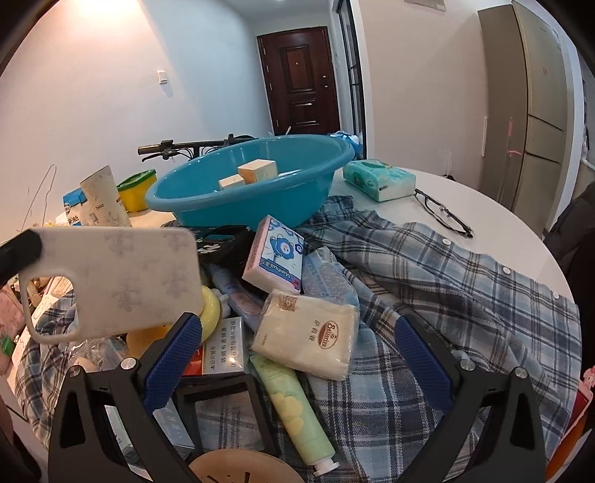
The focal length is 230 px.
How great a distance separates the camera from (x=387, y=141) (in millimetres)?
1347

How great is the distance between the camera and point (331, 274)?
0.20 m

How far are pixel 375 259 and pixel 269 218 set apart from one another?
0.367 feet

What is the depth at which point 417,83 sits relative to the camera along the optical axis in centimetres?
105.5

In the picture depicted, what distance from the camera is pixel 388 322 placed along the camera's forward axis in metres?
0.18

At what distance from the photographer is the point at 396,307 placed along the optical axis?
0.635ft

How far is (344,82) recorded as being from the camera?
2.54 m

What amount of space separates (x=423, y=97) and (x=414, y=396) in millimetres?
1618

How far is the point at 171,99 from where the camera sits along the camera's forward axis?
108.5cm

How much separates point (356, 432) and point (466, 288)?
0.18 metres

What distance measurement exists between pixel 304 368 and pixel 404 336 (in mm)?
85

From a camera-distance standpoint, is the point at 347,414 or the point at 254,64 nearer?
the point at 347,414

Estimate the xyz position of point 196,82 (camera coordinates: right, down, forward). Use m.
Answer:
(-0.768, -1.236, 1.327)

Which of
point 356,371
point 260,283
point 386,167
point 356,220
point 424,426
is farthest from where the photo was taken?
point 386,167

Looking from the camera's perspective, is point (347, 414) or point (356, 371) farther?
point (356, 371)

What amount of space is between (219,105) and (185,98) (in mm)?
568

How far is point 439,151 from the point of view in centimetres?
130.8

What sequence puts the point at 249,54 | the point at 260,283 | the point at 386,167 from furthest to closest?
1. the point at 249,54
2. the point at 386,167
3. the point at 260,283

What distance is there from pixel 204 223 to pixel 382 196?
27.6 cm

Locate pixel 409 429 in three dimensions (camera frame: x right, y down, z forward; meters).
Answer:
(0.076, 0.127, 0.102)

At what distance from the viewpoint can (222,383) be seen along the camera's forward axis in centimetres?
14.5

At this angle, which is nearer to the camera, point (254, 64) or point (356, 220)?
point (356, 220)

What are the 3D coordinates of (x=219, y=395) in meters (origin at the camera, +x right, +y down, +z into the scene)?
(-0.062, 0.123, 0.146)
